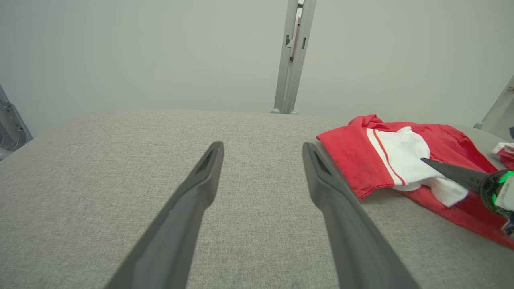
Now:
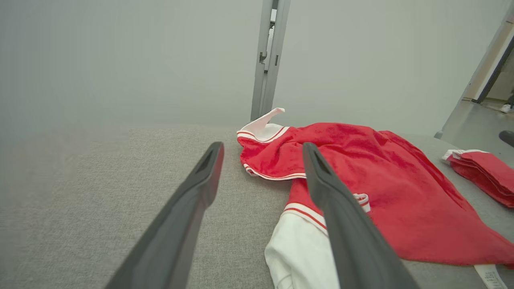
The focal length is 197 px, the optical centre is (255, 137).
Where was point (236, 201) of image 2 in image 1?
[270, 191]
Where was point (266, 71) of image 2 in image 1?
[291, 58]
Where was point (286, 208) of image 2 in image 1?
hidden
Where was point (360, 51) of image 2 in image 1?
[397, 32]
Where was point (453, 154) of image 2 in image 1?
[506, 147]
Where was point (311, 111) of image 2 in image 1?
[339, 99]
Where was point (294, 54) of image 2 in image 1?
[324, 37]
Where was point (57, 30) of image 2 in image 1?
[84, 17]
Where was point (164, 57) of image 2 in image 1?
[188, 42]
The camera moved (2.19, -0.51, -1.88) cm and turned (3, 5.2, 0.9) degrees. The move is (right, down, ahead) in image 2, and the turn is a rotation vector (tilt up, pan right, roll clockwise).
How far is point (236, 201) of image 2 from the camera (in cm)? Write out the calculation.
Same point in image 1: (270, 191)
Lens distortion: small
Corrected for the turn = (270, 191) rotated by (-3, -5.2, -0.9) degrees = (253, 202)
Disparity in x = 253 - 236 = 17 px
Pixels from centre = 253 - 255 = -2 px
Depth = (focal length * move right - pixels from centre * move ahead) / disparity = (197 * 2.19 - (-2) * (-1.88)) / 17 = (431.43 - 3.76) / 17 = 427.67 / 17 = 25.2 cm
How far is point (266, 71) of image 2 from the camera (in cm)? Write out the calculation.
Same point in image 1: (291, 58)
Lens distortion: small
Corrected for the turn = (291, 58) rotated by (-3, -5.2, -0.9) degrees = (271, 70)
Disparity in x = 271 - 266 = 5 px, too small to triangulate
Depth by eye ≈ 71.3 cm
